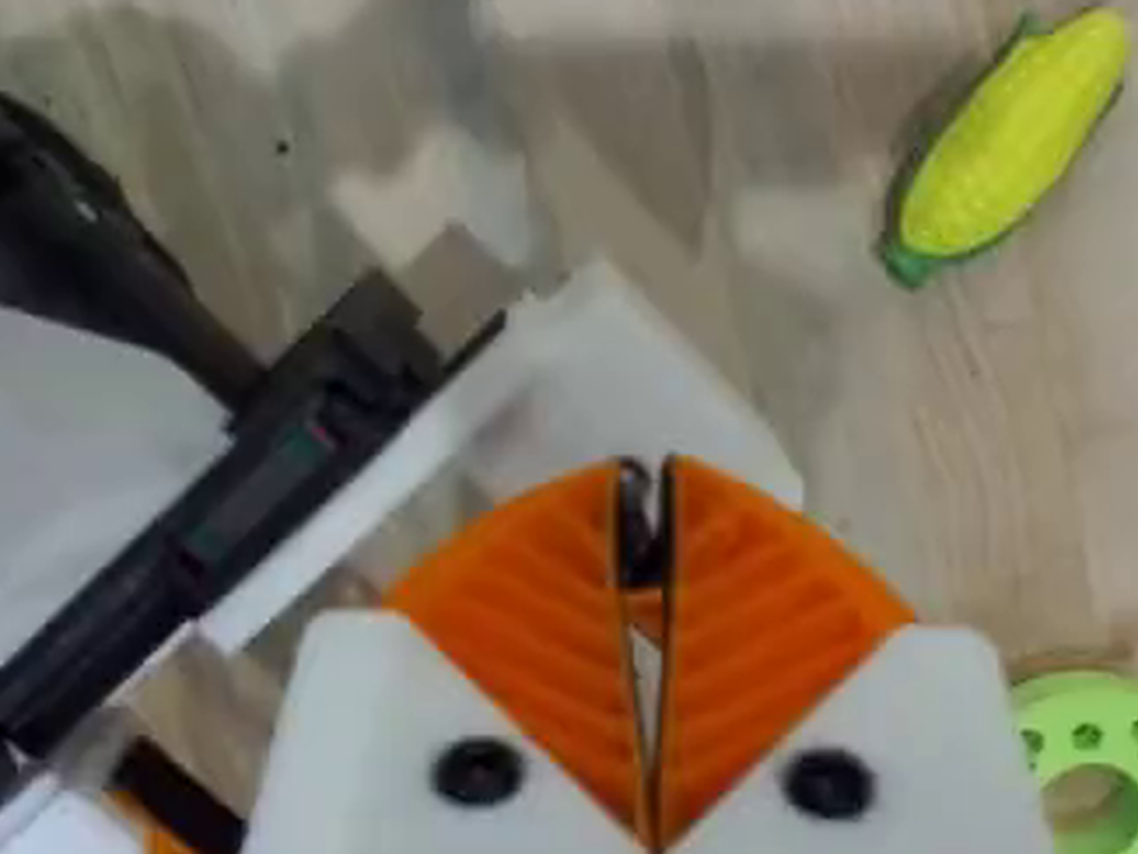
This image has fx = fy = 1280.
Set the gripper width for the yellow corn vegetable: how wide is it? Roughly 0.034 metres.
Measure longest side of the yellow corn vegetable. Roughly 0.094 metres.
